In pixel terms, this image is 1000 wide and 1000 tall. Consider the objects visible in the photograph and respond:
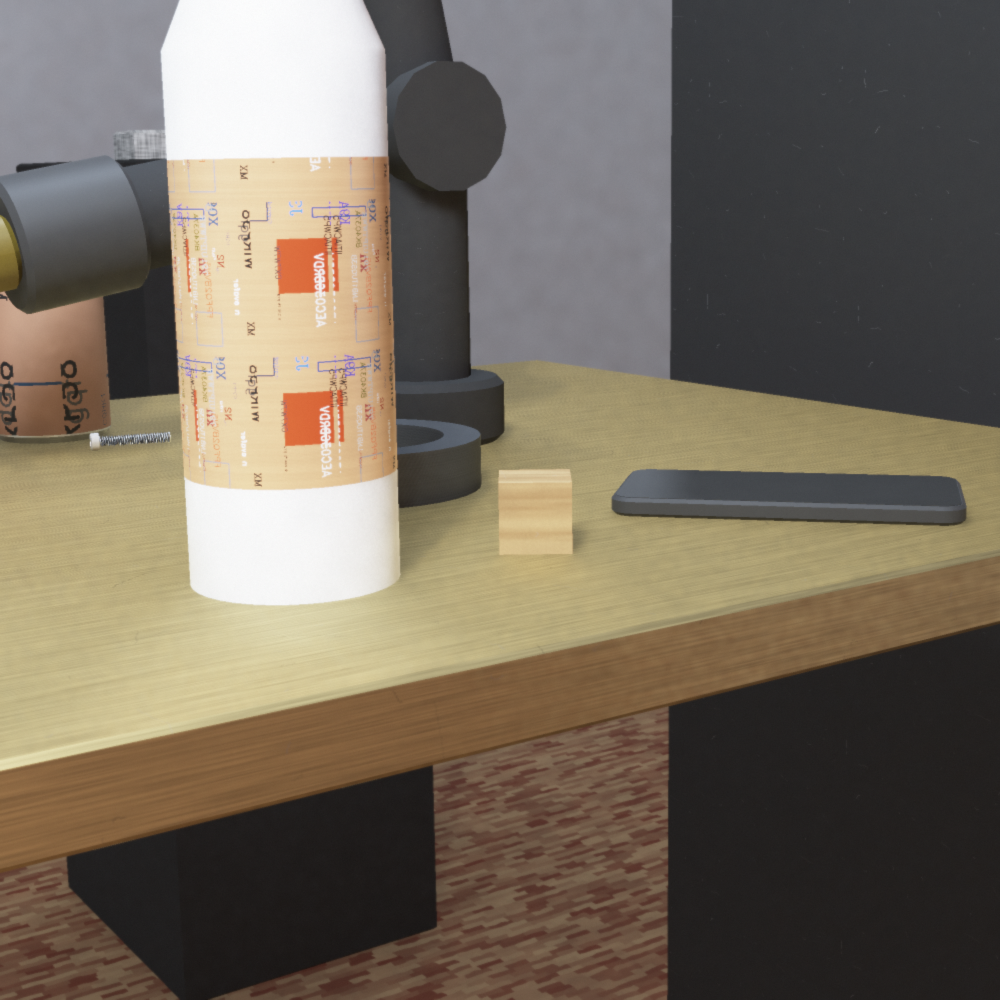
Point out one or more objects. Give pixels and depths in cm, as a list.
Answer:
- bolt [127,440]: 88.4 cm
- phone [792,497]: 68.4 cm

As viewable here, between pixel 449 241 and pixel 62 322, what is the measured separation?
0.220m

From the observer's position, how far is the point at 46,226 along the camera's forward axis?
2.455 ft

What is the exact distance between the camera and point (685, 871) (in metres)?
1.430

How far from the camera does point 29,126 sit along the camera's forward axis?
141.98 inches

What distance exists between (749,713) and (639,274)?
301.5 centimetres

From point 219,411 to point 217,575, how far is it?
58 millimetres

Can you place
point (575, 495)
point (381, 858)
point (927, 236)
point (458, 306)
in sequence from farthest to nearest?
point (381, 858)
point (927, 236)
point (458, 306)
point (575, 495)

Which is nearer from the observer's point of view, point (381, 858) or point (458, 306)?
point (458, 306)

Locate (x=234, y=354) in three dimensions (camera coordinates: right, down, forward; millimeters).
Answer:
(-89, -49, 543)

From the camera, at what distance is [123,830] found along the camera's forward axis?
433mm

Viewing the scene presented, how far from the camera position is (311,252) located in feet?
1.762

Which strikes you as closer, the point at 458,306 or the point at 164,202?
the point at 164,202

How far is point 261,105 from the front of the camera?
52.5 centimetres

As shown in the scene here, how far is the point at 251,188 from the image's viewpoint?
53.1cm

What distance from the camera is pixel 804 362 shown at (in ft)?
4.038

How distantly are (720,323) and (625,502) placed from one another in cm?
64.2

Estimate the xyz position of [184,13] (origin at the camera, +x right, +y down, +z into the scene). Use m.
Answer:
(-0.104, -0.160, 0.537)
